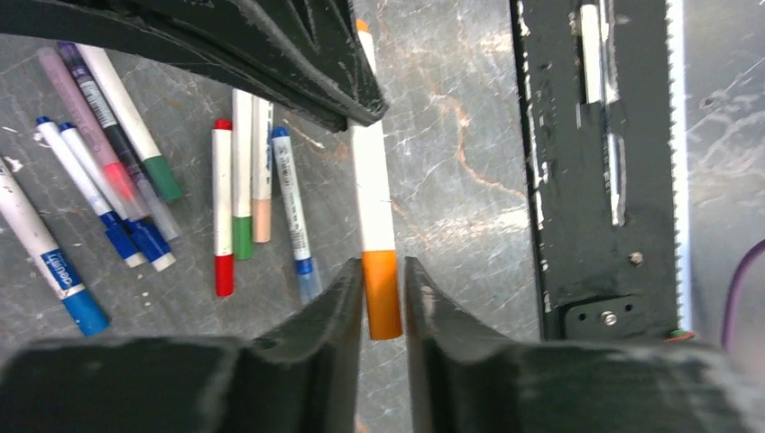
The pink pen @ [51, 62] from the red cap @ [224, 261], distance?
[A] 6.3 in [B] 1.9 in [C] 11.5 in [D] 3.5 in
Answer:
[A]
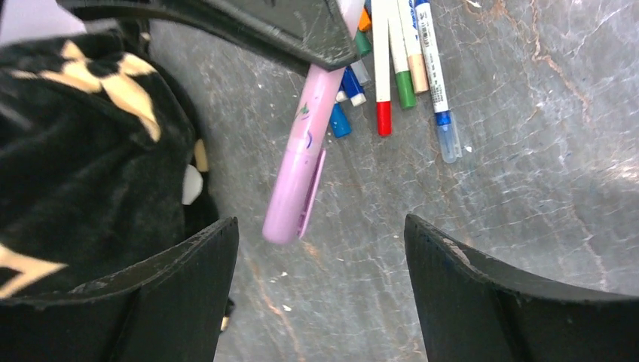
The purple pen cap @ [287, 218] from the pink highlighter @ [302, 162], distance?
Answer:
0.9 in
